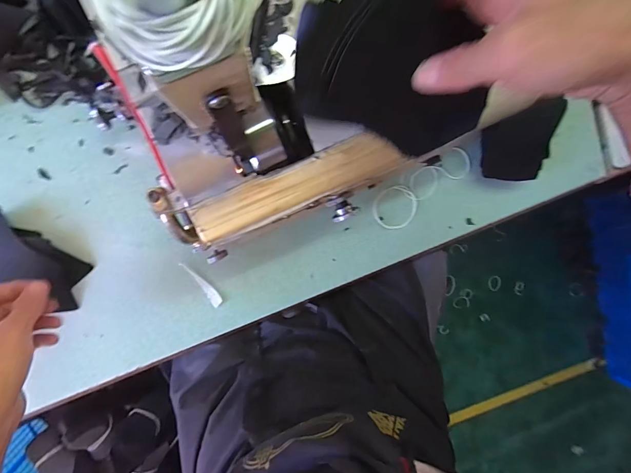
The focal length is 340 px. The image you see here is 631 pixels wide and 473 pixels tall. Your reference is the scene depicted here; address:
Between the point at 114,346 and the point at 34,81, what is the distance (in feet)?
1.072

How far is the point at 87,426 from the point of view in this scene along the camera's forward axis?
2.725ft

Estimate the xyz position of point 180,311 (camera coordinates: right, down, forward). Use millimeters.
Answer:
(-174, 96, 438)

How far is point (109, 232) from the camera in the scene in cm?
41.6

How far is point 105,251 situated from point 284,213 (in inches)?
10.19

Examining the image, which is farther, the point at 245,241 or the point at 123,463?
the point at 123,463

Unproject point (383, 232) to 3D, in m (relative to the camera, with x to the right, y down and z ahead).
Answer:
(0.093, -0.006, 0.465)

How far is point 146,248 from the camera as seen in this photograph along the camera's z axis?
1.387 ft

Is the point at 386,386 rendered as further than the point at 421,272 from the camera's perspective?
No

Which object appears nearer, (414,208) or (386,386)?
(386,386)

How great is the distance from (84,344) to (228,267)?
8.00 inches

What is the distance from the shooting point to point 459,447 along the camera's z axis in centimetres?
167.3

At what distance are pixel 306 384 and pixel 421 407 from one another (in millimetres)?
143

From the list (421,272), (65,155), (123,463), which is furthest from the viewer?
(123,463)

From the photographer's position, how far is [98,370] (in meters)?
0.435

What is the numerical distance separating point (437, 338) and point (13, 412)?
1.512 metres

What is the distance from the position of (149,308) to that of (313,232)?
23.2 centimetres

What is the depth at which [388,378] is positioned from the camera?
1.370 ft

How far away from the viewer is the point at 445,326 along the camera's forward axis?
1.509 meters

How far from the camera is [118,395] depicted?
34.89 inches

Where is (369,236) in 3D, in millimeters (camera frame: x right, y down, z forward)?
(73, 0, 463)

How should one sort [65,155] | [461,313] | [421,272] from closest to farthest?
[65,155] → [421,272] → [461,313]

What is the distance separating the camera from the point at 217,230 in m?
0.298
